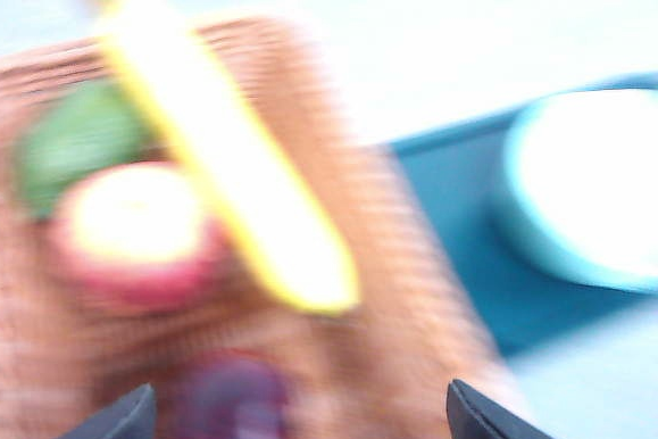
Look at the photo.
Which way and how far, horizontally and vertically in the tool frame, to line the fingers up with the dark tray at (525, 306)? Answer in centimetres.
The in-plane displacement from the gripper axis to the dark tray at (525, 306) amounts to 13.2 centimetres to the right and 5.6 centimetres down.
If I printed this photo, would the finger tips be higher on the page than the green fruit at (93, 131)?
Nope.
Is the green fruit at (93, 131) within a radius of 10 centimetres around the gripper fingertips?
nope
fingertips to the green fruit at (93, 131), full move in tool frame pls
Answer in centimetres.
Move 10.7 centimetres to the left, 4.6 centimetres up and 16.7 centimetres forward.
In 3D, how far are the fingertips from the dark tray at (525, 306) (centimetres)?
Approximately 22.8 centimetres.
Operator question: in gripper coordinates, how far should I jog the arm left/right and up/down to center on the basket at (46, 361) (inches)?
The sideways and vertical offset from the gripper's axis to the basket at (46, 361) is 4.8 inches to the left and 2.1 inches down.
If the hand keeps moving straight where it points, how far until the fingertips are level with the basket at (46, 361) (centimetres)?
10.9 centimetres along the approach axis.
